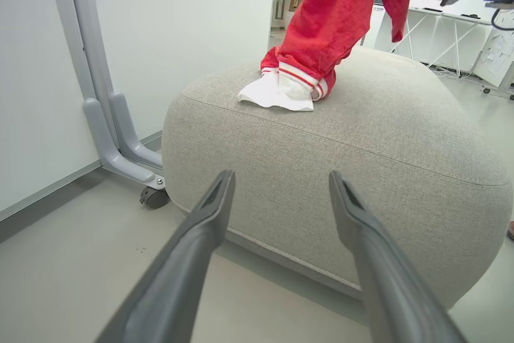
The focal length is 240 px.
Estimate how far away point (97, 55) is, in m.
0.515
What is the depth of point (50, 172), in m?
0.495
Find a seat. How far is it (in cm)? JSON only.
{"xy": [352, 144], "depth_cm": 30.3}
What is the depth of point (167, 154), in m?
0.410
